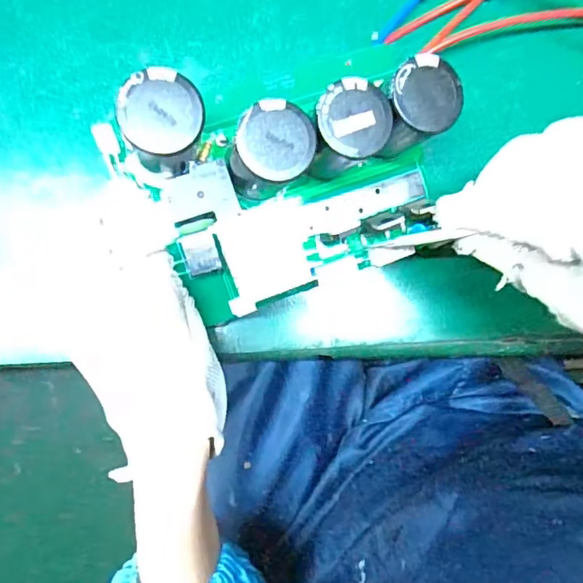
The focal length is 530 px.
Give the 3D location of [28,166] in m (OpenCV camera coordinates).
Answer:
(-0.139, -0.066, 0.280)

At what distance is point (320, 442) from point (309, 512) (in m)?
0.05

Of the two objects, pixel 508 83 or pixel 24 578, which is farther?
pixel 24 578

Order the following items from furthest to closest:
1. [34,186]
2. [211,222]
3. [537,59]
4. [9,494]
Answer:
[9,494]
[537,59]
[34,186]
[211,222]

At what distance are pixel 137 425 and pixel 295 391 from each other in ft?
0.48

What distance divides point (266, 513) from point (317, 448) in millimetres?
56

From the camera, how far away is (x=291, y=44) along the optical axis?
29.8 cm

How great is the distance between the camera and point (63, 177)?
0.923ft

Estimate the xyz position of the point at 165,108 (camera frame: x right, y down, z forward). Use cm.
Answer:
(-4.9, -7.2, 20.8)

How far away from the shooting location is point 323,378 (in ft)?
1.26

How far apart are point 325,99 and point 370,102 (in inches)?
0.78

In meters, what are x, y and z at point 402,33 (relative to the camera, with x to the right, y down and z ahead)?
(0.062, -0.145, 0.297)

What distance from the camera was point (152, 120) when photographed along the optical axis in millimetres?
207

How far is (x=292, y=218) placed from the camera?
0.27 m

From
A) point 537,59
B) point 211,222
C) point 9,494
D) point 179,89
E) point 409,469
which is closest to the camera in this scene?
point 179,89

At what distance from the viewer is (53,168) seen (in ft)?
0.92

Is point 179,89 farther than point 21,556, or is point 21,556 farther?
point 21,556

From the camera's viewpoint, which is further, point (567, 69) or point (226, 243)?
point (567, 69)

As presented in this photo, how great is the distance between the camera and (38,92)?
281mm

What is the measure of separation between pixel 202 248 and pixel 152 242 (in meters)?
0.02

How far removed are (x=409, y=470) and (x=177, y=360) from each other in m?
0.19

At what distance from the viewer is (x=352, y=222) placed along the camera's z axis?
0.28 m

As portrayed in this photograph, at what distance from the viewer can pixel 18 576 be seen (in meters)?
1.10
